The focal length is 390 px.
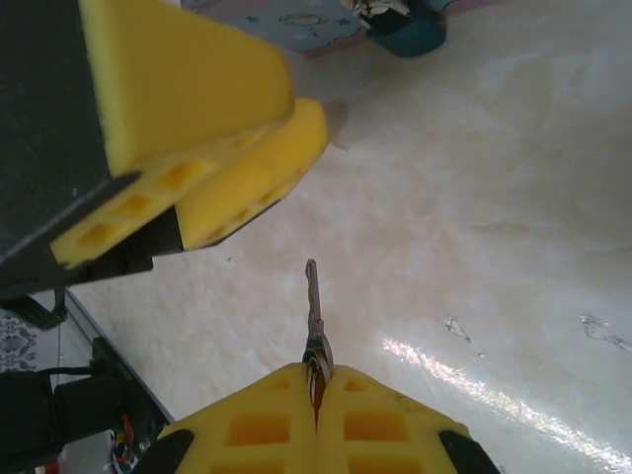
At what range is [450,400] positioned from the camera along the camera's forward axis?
0.17m

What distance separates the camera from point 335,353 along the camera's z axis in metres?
0.22

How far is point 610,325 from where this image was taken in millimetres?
130

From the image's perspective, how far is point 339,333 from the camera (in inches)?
8.52

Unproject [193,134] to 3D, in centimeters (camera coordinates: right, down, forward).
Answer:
(-2.2, -1.9, 6.9)

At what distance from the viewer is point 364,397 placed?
0.07m

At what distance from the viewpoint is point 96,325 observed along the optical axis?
0.53 metres

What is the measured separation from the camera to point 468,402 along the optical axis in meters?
0.17

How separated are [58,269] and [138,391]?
0.38 metres

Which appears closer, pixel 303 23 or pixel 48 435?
pixel 303 23

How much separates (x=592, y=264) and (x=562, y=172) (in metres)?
0.03

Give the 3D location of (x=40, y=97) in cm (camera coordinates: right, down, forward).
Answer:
(-4.7, -2.4, 6.5)

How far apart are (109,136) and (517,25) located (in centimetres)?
15.5

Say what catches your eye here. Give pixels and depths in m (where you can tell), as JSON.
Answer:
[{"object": "padlock", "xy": [404, 34], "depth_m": 0.158}, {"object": "key", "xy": [313, 300]}]

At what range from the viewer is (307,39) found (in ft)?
0.65

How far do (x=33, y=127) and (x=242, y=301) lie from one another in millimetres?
225

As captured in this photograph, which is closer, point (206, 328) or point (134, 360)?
point (206, 328)

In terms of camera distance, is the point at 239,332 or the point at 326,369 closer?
the point at 326,369
